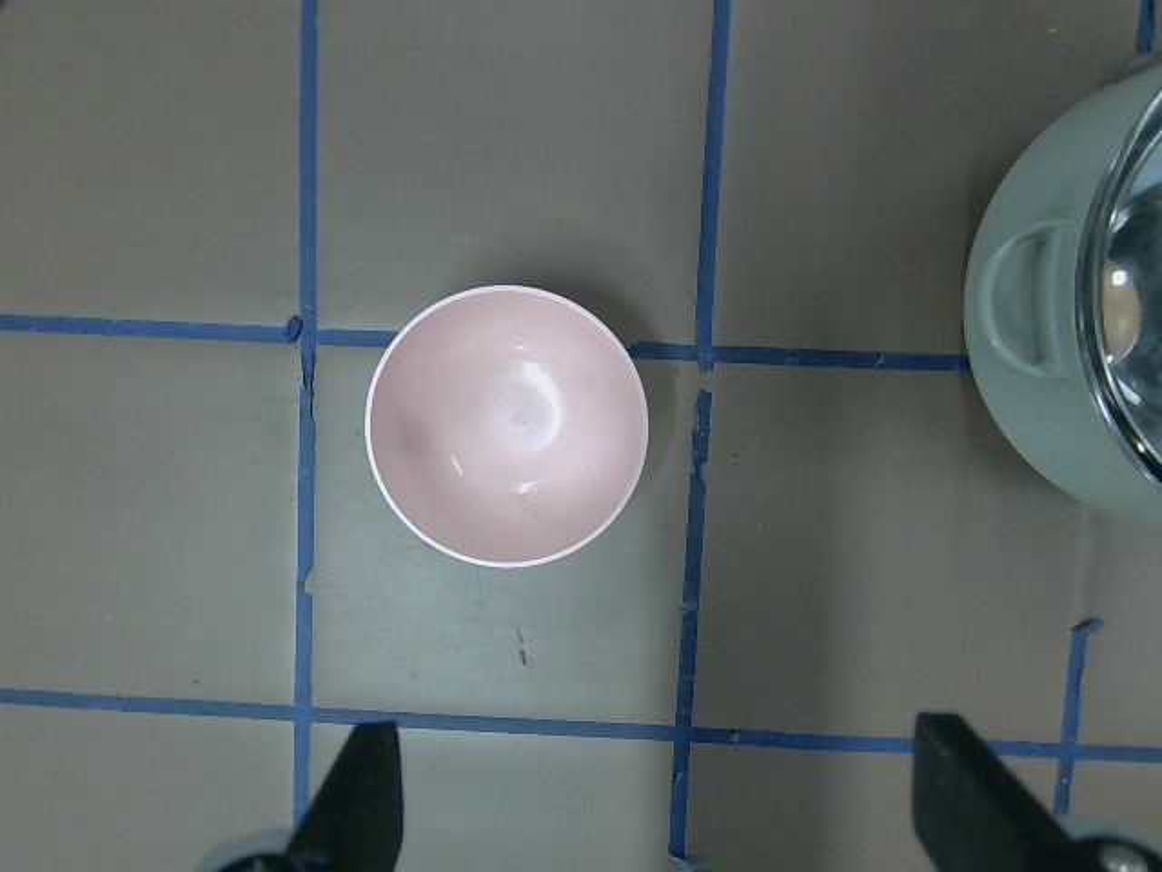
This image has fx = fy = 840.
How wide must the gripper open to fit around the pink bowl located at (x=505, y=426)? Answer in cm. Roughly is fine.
15 centimeters.
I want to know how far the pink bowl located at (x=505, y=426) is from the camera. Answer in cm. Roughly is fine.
50 centimeters.
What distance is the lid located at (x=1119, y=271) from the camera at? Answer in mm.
447 millimeters.
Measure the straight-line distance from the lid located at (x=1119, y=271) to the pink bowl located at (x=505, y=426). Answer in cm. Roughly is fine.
35 centimeters.
